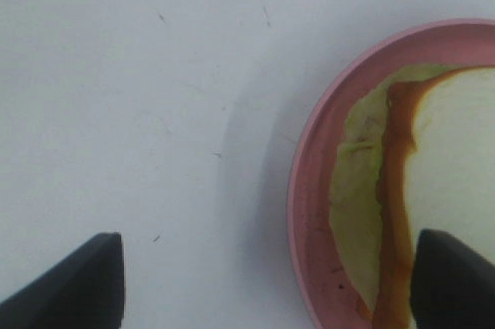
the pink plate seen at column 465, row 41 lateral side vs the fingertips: right
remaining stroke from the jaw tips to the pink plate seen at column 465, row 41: 0.170 m
